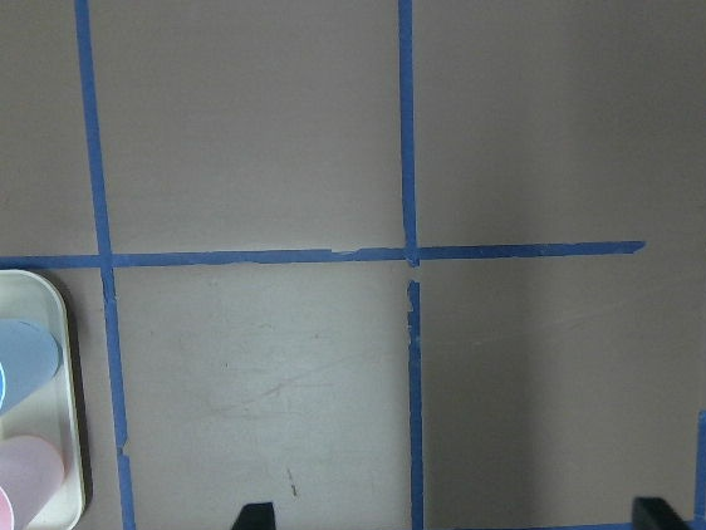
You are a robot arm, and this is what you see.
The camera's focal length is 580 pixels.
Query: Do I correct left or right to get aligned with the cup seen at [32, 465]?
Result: left
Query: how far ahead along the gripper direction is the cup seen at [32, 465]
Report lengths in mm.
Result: 270
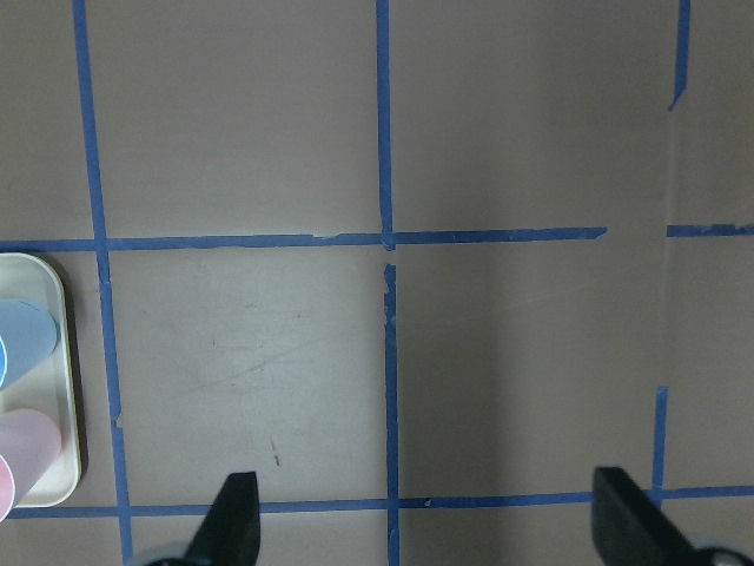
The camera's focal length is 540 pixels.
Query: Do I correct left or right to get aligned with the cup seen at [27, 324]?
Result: left
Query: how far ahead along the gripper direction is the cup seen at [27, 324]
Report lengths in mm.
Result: 271
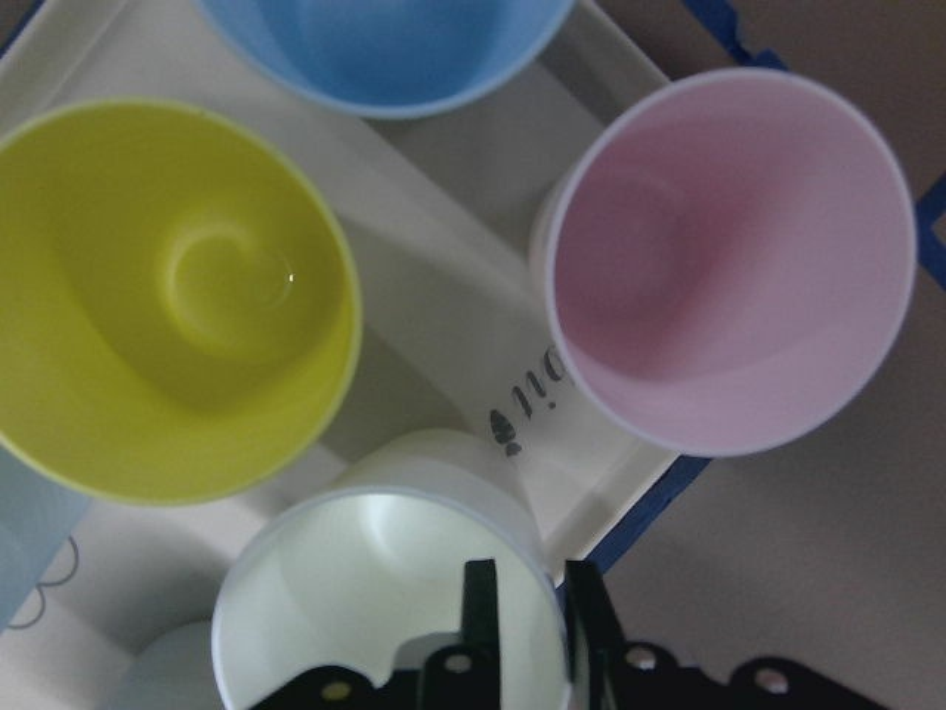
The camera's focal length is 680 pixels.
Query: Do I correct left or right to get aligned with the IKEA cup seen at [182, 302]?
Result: left
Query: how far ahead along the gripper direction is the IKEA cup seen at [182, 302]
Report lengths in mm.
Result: 51
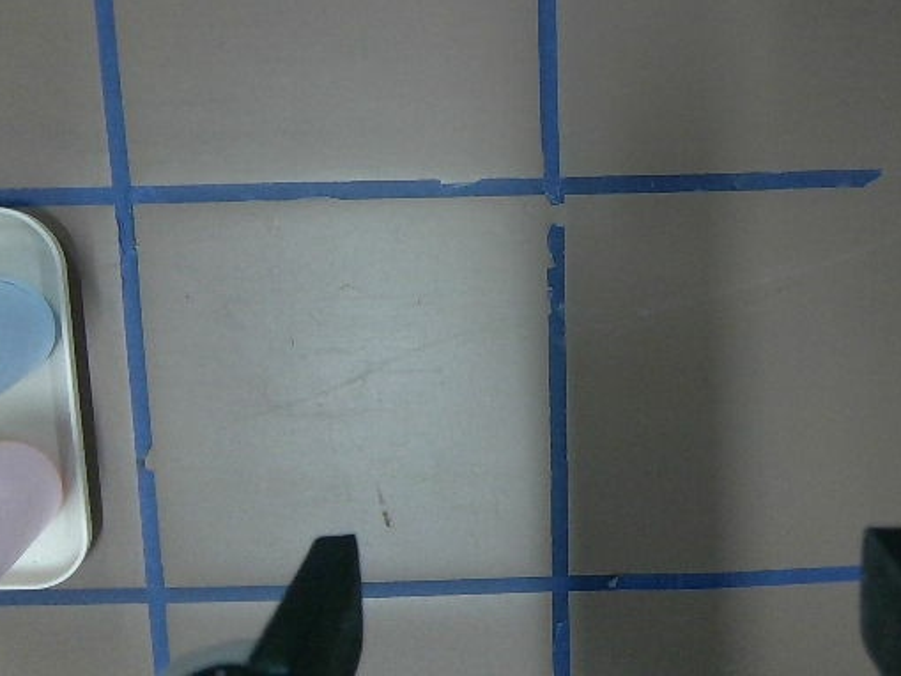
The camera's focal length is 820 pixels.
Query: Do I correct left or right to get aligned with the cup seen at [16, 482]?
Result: left
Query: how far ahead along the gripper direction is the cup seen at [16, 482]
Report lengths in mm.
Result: 270
